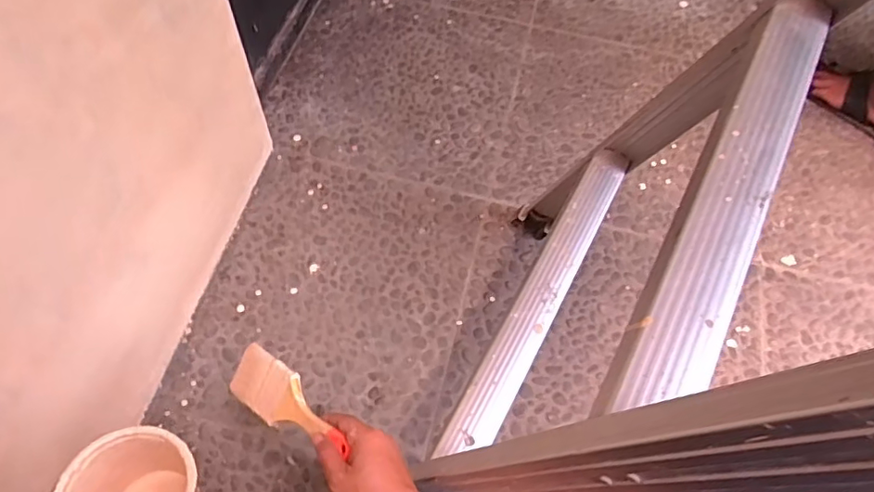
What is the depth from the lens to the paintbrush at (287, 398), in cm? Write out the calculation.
Opposite edges: (237, 364), (350, 451)
True size across the line of sight: about 15.1 cm
Size in pixels = sqrt((350 - 237)^2 + (451 - 364)^2) = 143 px
Focal length: about 570 px
Distance from the camera = focal length * true size / size in pixels = 570 * 15.1 / 143 = 60.2 cm
